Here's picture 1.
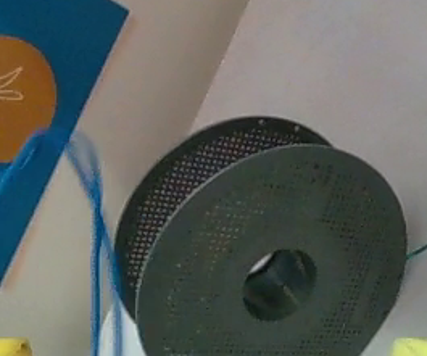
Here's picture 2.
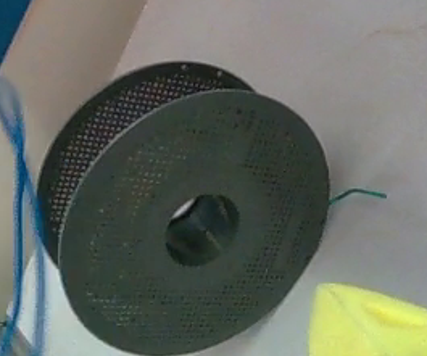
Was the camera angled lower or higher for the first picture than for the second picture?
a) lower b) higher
b
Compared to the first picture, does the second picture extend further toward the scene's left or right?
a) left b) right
b
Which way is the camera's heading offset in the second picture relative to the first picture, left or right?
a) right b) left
a
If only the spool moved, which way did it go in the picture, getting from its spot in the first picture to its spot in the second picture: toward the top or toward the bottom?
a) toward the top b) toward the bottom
a
